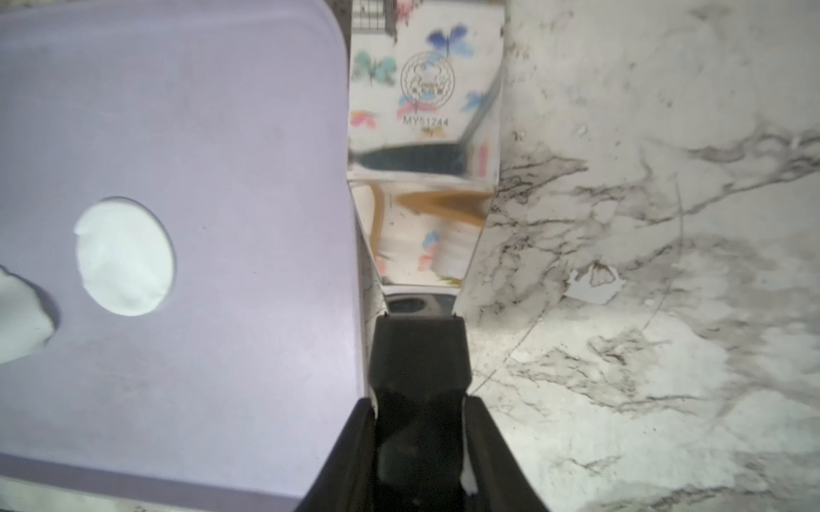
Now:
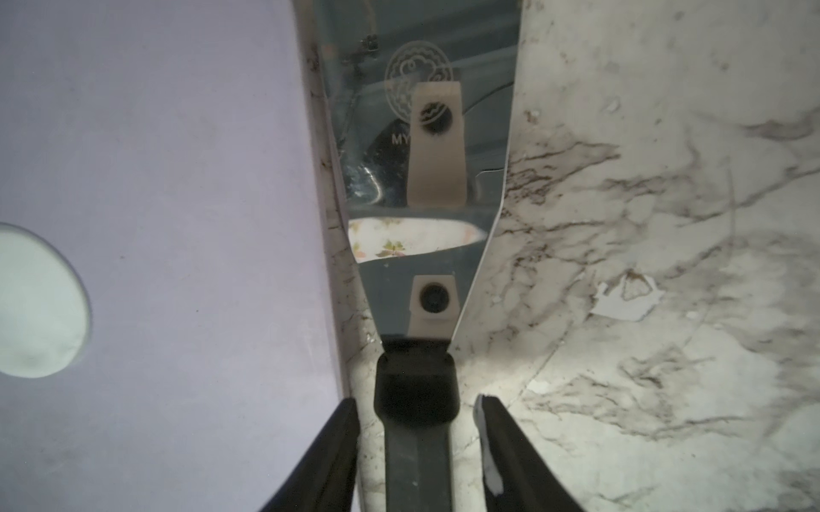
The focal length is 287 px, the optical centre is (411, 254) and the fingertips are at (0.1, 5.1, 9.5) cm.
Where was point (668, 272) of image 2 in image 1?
[628, 264]
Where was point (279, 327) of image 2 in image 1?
[316, 290]
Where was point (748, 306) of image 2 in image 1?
[698, 298]
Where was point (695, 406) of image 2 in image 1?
[655, 384]
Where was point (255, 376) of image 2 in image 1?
[294, 329]
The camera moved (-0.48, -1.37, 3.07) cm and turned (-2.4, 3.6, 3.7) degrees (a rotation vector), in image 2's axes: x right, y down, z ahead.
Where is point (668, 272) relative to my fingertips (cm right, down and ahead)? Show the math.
Match in image 1: (628, 264)
Lens distortion: small
Without the rotation = (628, 264) rotated by (2.4, -3.6, -3.7) degrees = (601, 239)
Shift in x = 601 - 668 = -67 px
Pixels from centre = 601 - 411 = 190 px
Depth = (focal length · move right - pixels from centre · move ahead) / shift = (287 · (-0.48) - 190 · 3.07) / (-67) = (-137.76 - 583.3) / (-67) = -721.06 / (-67) = 10.8 cm
Right of the camera = (x - centre x) · depth / focal length = (668 - 411) · 10.8 / 287 = 9.7 cm
Down from the camera = (y - centre y) · depth / focal length = (272 - 254) · 10.8 / 287 = 0.7 cm
Offset = (right, down, depth) - fingertips = (9.7, 0.7, 10.8) - (0.1, 5.1, 9.5) = (9.6, -4.4, 1.3) cm
Between the fingers? no
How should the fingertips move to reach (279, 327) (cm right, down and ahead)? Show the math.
Match in image 1: (316, 290)
Lens distortion: small
Without the rotation = (316, 290) rotated by (2.4, -3.6, -3.7) degrees = (298, 285)
Shift in y = 285 - 327 = -42 px
Pixels from centre = 285 - 254 = 31 px
Depth = (focal length · move down - pixels from centre · move ahead) / shift = (287 · (-1.37) - 31 · 3.07) / (-42) = (-393.19 - 95.17) / (-42) = -488.36 / (-42) = 11.6 cm
Right of the camera ≈ -5.4 cm
Down from the camera ≈ 2.8 cm
Offset = (right, down, depth) - fingertips = (-5.4, 2.8, 11.6) - (0.1, 5.1, 9.5) = (-5.5, -2.3, 2.1) cm
Between the fingers? no
